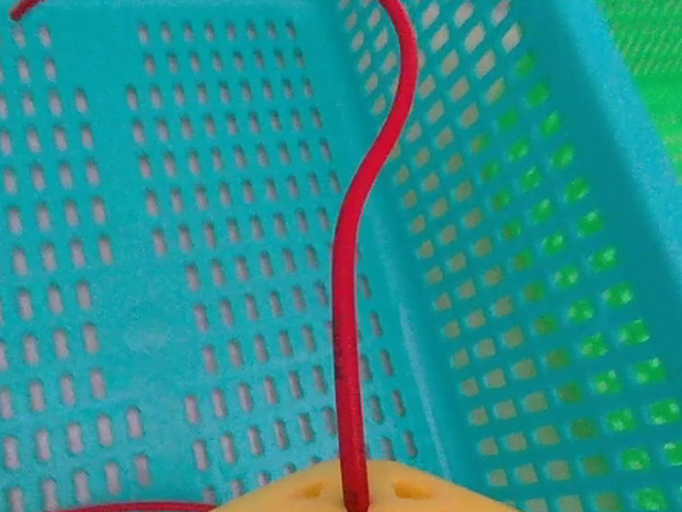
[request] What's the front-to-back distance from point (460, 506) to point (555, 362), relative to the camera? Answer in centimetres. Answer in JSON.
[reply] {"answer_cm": 10.5}
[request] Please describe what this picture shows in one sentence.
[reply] The picture shows a red cable or wire curving through a perforated turquoise plastic basket, with a yellow-orange part at the bottom edge and a bright green surface visible to the right.
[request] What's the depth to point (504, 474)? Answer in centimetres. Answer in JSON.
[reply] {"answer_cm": 19.7}
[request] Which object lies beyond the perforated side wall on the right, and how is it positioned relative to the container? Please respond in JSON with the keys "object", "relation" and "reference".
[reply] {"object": "bright green textured surface", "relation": "next to", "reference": "perforated container"}
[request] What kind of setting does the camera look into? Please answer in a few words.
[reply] A turquoise plastic basket with slotted holes
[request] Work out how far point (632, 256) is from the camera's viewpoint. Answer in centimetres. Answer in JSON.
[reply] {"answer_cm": 15.5}
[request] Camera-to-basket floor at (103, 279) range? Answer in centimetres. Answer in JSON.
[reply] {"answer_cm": 20.5}
